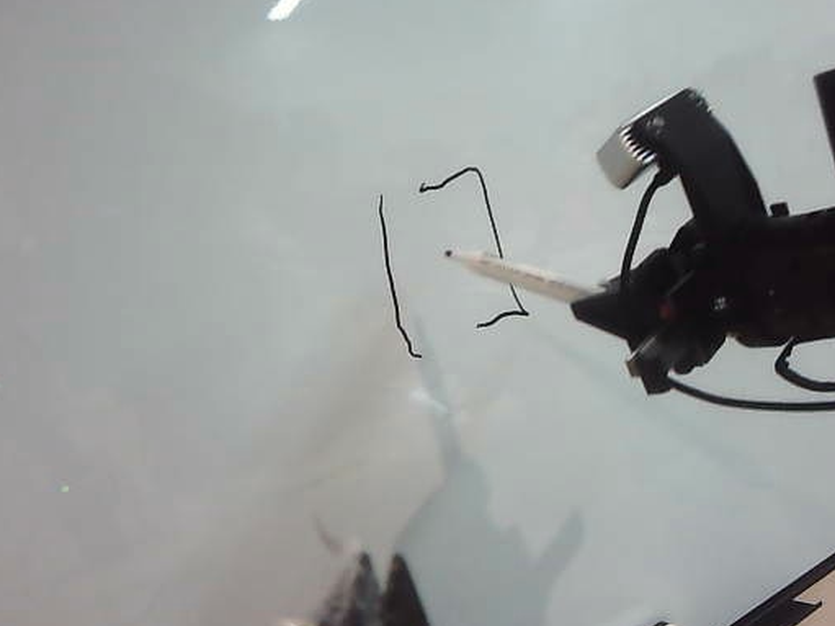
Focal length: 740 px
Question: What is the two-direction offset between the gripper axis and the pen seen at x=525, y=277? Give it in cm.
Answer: 5.4 to the right and 14.3 down

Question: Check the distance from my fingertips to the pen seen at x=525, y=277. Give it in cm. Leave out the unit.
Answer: 37.8

